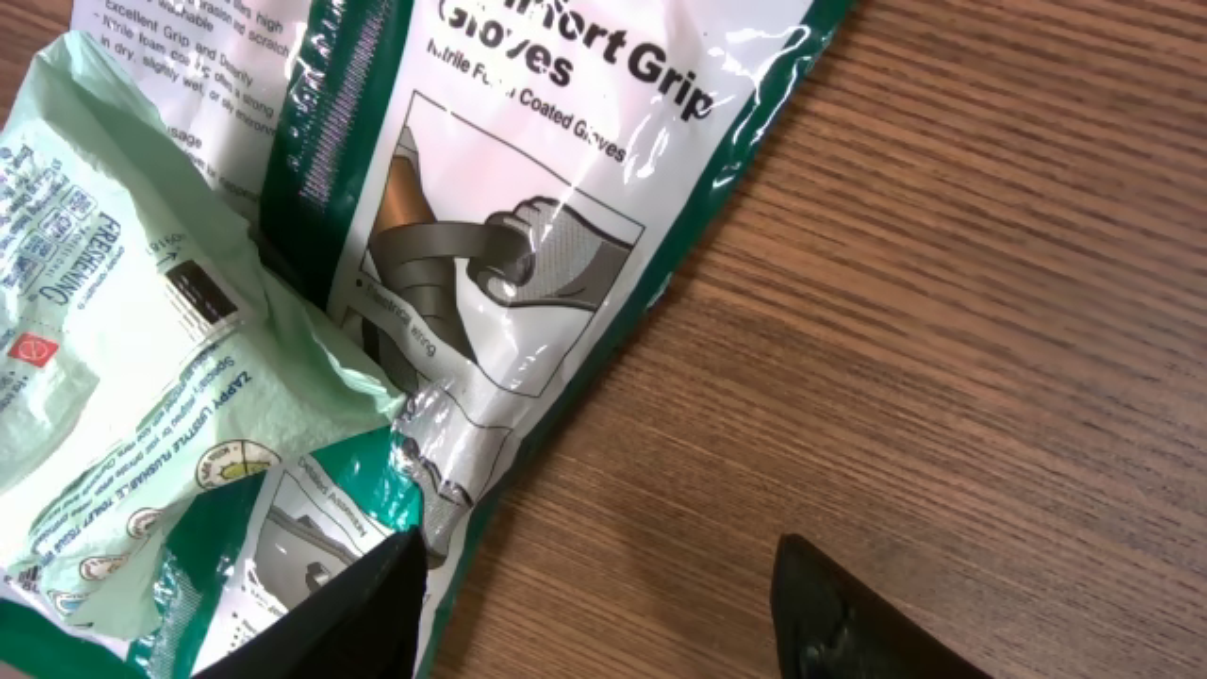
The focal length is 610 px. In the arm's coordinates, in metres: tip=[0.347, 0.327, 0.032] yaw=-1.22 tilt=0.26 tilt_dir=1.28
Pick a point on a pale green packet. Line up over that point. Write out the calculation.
Pale green packet: at (181, 376)
Spot straight below the gripper: (637, 448)
Offset right in the picture: about -0.064 m
Offset up in the picture: about 0.028 m
Picture right, in the arm's axes = (cos(yaw), sin(yaw)) = (cos(-1.22), sin(-1.22)) = (0.344, -0.939)
Picture up, in the arm's axes = (-sin(yaw), cos(yaw)) = (0.939, 0.344)
Move = offset right * picture right + offset up * picture up = -0.064 * (0.344, -0.939) + 0.028 * (0.939, 0.344) = (0.004, 0.070) m
Target = tip + move = (0.347, 0.327) + (0.004, 0.070) = (0.351, 0.397) m
Distance to move = sqrt(0.004^2 + 0.070^2) = 0.070 m
Lined up already (within 0.02 m)? 0.070 >= 0.02, so no
